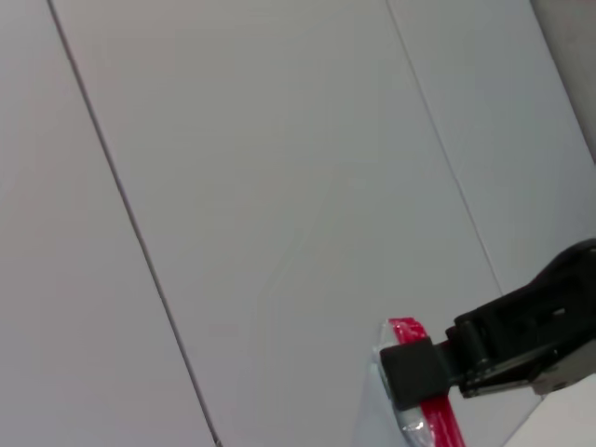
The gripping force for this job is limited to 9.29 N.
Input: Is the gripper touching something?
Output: Yes, its black tip is against a red and clear item.
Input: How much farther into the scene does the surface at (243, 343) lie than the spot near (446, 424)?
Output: Approximately 255 millimetres.
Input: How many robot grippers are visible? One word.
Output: One
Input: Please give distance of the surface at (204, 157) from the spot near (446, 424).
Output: Approximately 313 millimetres.
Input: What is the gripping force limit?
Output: The gripping force limit is 9.29 N.
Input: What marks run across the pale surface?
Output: Thin, dark diagonal lines
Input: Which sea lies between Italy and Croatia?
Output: The Adriatic Sea
